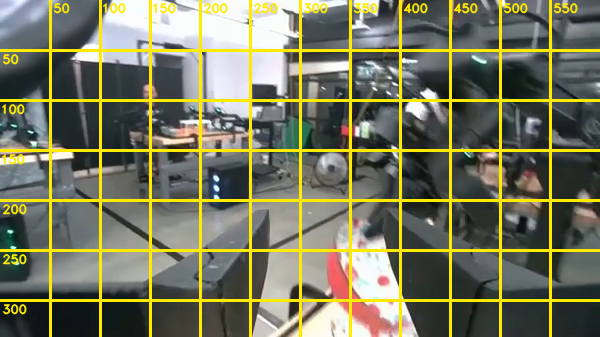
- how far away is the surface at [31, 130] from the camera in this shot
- The depth is 2.41 m.
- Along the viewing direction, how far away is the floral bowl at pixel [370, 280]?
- Roughly 0.31 m from the viewpoint.
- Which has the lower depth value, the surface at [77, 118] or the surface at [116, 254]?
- The surface at [116, 254], by the look of it.
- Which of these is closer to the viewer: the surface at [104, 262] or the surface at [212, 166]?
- The surface at [104, 262], I think.
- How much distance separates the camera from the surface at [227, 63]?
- It's 4.75 m away.
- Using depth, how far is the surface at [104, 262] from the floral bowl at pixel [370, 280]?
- Around 2.66 m, point to point.
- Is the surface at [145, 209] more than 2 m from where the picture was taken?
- Yes.
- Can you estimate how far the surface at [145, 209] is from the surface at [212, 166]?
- That's roughly 0.89 m.
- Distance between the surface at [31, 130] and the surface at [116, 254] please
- approx 1.20 m
